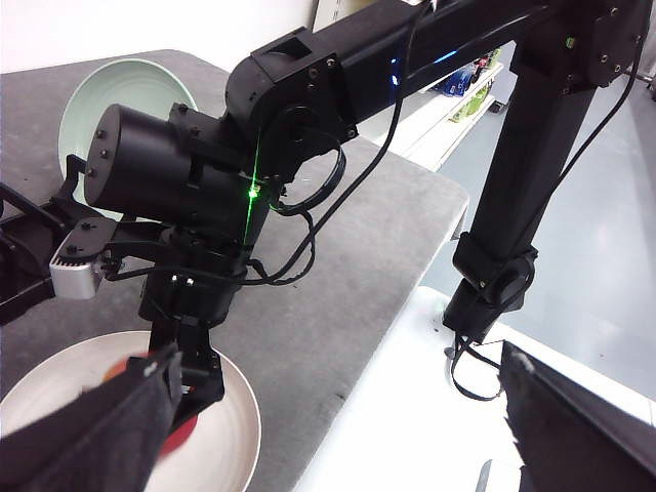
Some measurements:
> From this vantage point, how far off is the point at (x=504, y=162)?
452 millimetres
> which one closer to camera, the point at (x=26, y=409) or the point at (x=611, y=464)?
the point at (x=611, y=464)
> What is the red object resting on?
The pale plate
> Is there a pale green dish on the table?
Yes, a pale green dish is on the table near the back.
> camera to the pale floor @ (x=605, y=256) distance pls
2624 millimetres
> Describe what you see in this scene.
A black robot arm reaches over a gray table, with its gripper down at a pale plate that holds something red. A pale green dish sits farther back on the table. To the right are a white surface, a pale floor and some shelves with colorful items in the background.
